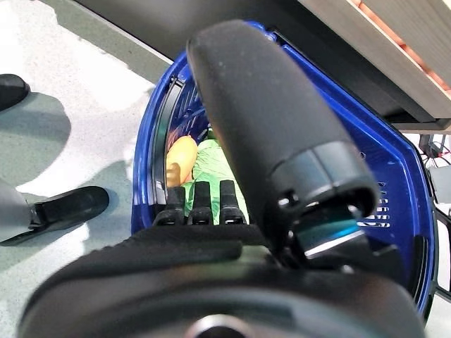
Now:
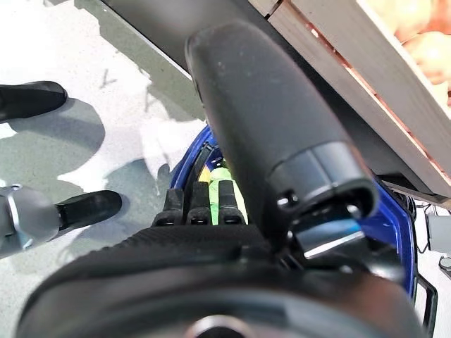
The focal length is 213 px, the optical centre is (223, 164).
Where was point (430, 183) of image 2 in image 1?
[430, 108]
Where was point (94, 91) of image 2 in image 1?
[58, 82]
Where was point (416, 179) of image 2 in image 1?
[417, 108]
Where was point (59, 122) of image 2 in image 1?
[25, 118]
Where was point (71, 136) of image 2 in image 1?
[40, 131]
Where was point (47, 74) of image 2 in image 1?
[6, 68]
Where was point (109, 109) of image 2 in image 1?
[78, 98]
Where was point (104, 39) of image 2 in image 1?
[63, 27]
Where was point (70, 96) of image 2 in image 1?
[32, 89]
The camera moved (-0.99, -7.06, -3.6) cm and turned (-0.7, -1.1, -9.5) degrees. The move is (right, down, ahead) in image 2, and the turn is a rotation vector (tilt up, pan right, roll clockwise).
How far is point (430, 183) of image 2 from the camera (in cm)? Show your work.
Same point in image 1: (430, 108)
Lens distortion: small
Without the rotation = (430, 108) rotated by (0.7, 1.1, 9.5) degrees = (445, 140)
Parallax in y = 140 - 183 = -43 px
Pixels from centre = 140 - 164 = -24 px
Depth = (focal length * move down - pixels from centre * move ahead) / parallax = (213 * (-7.06) - (-24) * (-3.6)) / (-43) = (-1503.78 - 86.4) / (-43) = -1590.18 / (-43) = 37.0 cm
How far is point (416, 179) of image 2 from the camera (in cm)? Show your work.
Same point in image 1: (417, 108)
Lens distortion: small
Without the rotation = (417, 108) rotated by (0.7, 1.1, 9.5) degrees = (432, 138)
Parallax in y = 138 - 179 = -41 px
Pixels from centre = 138 - 164 = -26 px
Depth = (focal length * move down - pixels from centre * move ahead) / parallax = (213 * (-7.06) - (-26) * (-3.6)) / (-41) = (-1503.78 - 93.6) / (-41) = -1597.38 / (-41) = 39.0 cm
